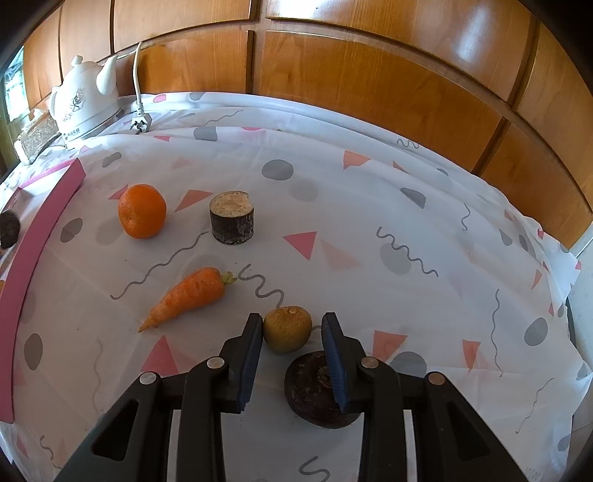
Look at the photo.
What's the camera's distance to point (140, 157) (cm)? 20.4
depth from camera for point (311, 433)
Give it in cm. 9.6
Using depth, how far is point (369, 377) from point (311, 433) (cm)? 6.1
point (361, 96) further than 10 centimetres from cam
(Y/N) Y
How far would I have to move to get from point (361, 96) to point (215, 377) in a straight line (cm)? 34.5
